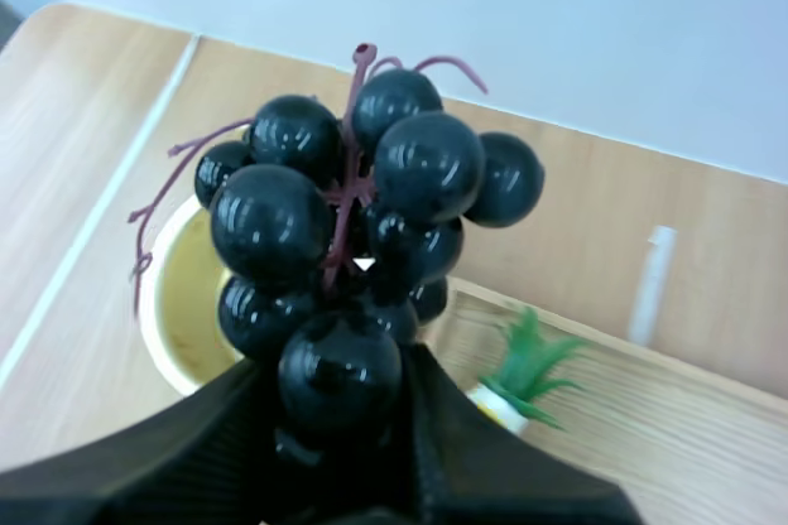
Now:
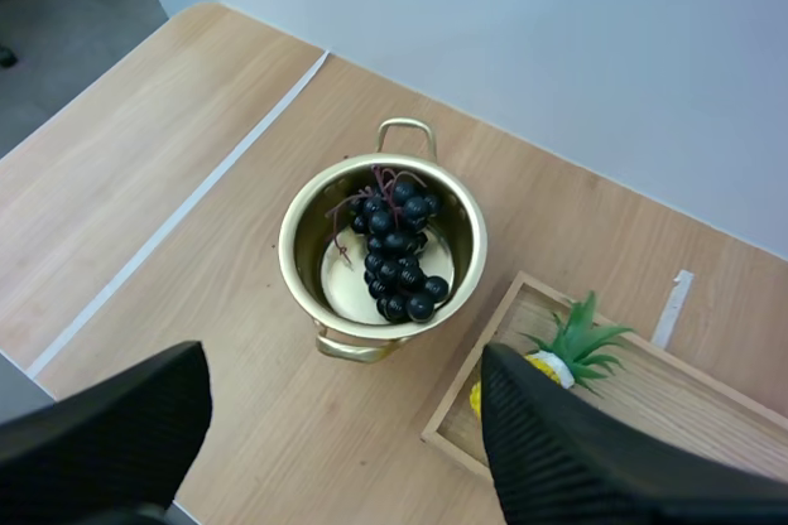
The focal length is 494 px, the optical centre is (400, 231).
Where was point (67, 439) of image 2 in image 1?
on the gripper
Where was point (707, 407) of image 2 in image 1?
[706, 404]
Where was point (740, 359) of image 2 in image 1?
[743, 331]
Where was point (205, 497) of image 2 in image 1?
out of view
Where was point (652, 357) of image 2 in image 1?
[630, 357]
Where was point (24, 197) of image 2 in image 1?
out of view
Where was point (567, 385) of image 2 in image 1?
[518, 426]
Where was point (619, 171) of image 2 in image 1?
[563, 113]
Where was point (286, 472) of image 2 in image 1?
out of view
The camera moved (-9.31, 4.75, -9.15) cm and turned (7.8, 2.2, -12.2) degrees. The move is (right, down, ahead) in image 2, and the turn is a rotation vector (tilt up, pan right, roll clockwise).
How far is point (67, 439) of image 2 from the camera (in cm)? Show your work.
In image 1: it moves with the camera, so can't triangulate
Depth ≈ 6.9 cm
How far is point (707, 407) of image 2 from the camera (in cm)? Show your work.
In image 1: (706, 404)
Lens distortion: small
With the camera's turn undone = (706, 404) rotated by (-7.8, -2.2, 12.2) degrees = (648, 542)
Disparity in y = 542 - 407 = 135 px
Pixels from centre = 542 - 231 = 311 px
Depth = (focal length × move down - pixels from centre × move ahead) / disparity = (494 × 4.75 - 311 × (-9.15)) / 135 = (2346.5 - (-2845.65)) / 135 = 5192.15 / 135 = 38.5 cm
